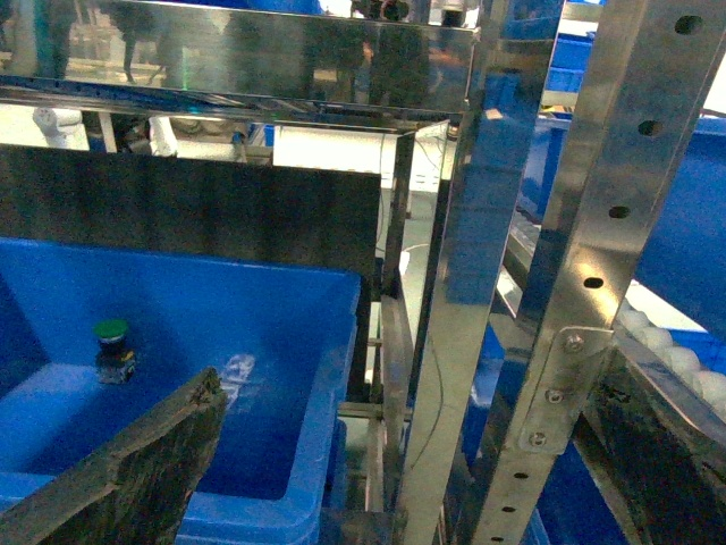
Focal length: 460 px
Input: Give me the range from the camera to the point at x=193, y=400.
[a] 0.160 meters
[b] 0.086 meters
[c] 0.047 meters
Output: b
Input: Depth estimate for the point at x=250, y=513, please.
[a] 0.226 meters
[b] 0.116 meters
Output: a
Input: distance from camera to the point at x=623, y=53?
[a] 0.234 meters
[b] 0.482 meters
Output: a
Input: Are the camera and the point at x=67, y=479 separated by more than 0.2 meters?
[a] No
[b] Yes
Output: a
